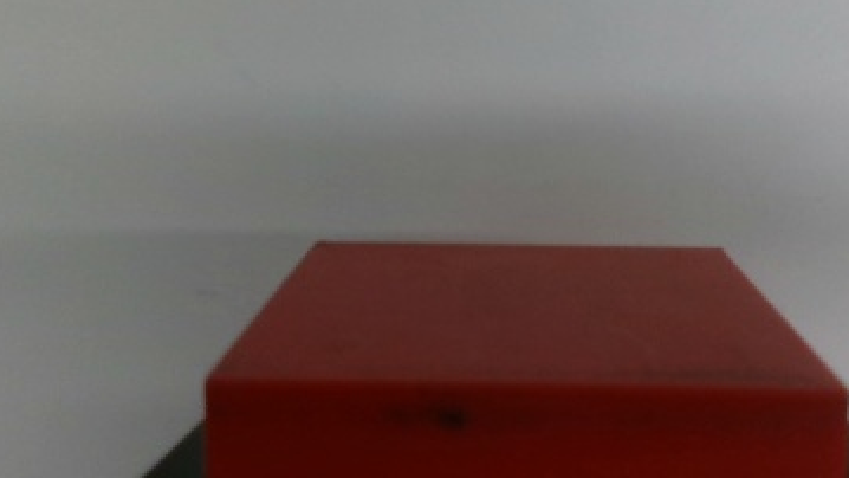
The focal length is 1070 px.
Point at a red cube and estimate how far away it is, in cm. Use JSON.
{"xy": [526, 422], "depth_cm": 8.7}
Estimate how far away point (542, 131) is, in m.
0.18
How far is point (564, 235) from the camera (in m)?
0.18
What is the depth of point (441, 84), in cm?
17.9
